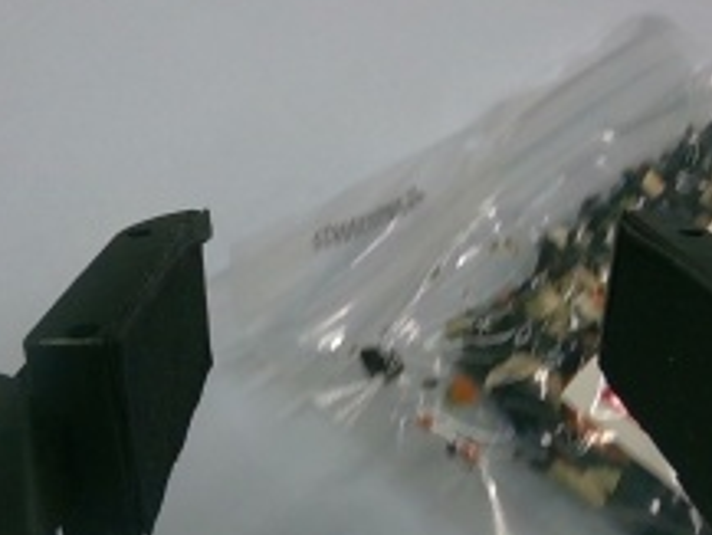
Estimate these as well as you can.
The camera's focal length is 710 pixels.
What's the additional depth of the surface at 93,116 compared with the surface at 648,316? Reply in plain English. About 109 mm further away.
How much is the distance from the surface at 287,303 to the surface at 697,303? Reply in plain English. Straight line: 108 mm.
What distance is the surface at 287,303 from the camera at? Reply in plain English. The depth is 177 mm.
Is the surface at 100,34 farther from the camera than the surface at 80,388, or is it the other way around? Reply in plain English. The surface at 100,34 is further away.
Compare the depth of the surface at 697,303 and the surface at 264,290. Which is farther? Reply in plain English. The surface at 264,290 is deeper.
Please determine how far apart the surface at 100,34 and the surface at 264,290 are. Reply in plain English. Around 109 mm.
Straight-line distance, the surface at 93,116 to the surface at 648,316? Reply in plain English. Straight line: 166 mm.
